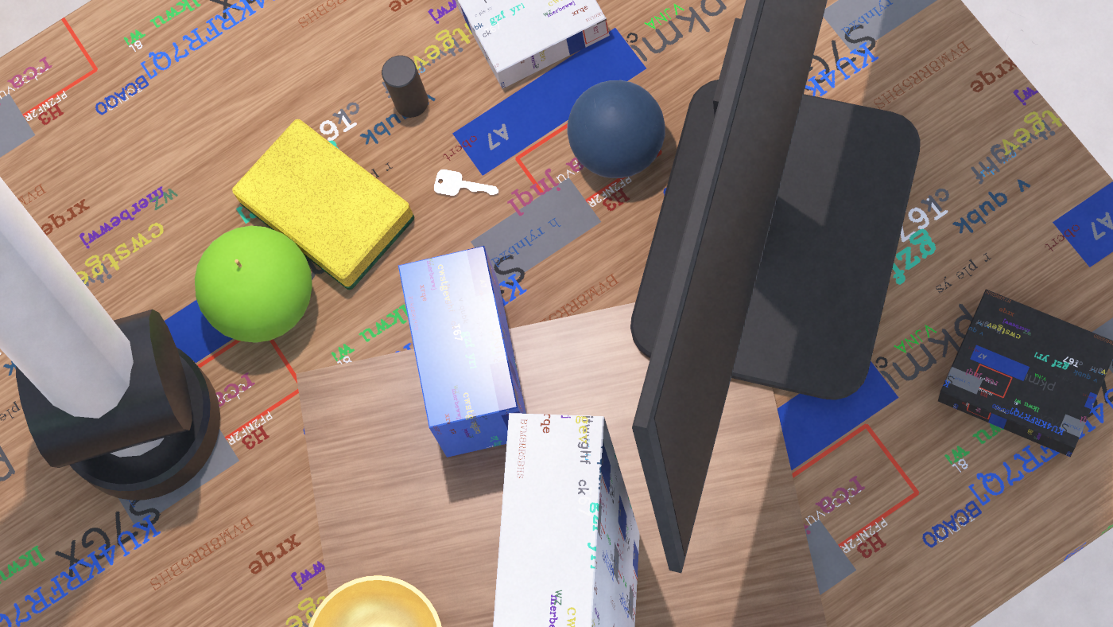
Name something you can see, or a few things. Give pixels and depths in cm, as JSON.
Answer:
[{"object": "ball", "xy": [616, 129], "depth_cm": 144.5}, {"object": "box", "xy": [1028, 372], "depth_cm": 140.1}]

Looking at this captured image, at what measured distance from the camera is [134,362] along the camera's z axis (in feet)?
4.444

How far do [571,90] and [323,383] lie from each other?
285mm

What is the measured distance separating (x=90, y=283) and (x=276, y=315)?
0.172 meters

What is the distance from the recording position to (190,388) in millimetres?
1451

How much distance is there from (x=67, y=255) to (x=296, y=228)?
181mm

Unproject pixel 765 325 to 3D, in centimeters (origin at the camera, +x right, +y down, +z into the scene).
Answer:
(14.6, 0.8, 144.5)

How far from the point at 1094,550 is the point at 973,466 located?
81.8 cm

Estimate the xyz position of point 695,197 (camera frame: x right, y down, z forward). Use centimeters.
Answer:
(6.8, -5.7, 101.0)

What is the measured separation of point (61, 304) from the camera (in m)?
1.239

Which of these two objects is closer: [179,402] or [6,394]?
[179,402]

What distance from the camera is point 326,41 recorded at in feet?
5.139

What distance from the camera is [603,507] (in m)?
1.150

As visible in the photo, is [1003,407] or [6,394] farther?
[6,394]

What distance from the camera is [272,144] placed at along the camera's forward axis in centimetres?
154.3

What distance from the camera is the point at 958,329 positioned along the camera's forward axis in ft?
4.731

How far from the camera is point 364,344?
148.5 cm
